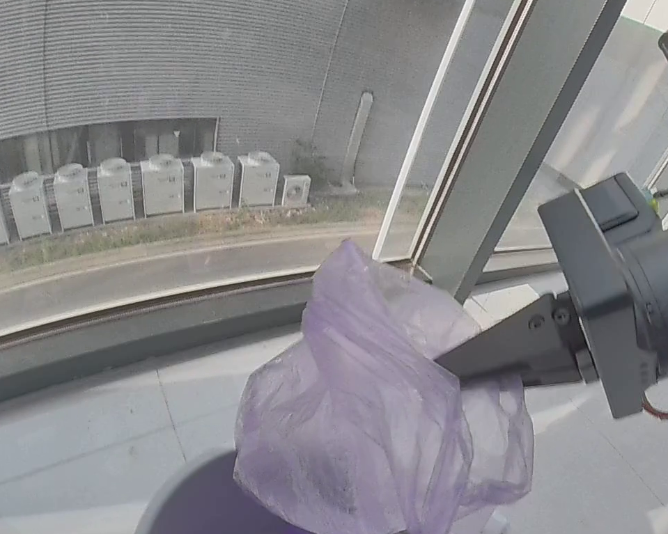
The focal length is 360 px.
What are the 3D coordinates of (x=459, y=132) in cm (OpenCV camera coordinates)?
(25.1, -29.2, 73.6)

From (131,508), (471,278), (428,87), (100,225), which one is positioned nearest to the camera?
(131,508)

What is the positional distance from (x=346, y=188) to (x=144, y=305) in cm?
42.0

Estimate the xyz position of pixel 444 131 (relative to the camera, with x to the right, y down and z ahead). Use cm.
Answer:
(21.5, -28.6, 72.8)

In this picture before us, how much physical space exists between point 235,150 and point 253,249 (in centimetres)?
19.0

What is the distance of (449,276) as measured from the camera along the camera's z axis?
2.679 ft

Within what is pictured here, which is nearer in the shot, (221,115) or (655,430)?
(221,115)

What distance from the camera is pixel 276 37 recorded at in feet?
1.60

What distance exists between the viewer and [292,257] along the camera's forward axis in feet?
2.44

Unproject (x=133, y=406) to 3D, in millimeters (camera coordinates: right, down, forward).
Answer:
(-318, 197, 513)

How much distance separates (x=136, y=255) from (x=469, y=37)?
0.68 metres

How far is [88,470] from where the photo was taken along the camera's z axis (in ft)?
1.37

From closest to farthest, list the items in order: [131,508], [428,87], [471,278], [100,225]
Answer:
1. [131,508]
2. [100,225]
3. [428,87]
4. [471,278]

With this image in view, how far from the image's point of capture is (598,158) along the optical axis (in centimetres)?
101.6

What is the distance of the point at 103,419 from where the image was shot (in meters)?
0.49

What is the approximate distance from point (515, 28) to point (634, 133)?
831mm

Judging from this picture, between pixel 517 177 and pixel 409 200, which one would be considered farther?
pixel 409 200

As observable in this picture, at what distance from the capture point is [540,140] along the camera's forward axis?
0.61 metres

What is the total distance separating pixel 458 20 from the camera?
1.891ft

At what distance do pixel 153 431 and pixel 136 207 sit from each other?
1.071 feet

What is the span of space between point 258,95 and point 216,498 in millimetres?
510

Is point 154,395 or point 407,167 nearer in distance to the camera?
point 154,395

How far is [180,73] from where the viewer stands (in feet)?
1.51
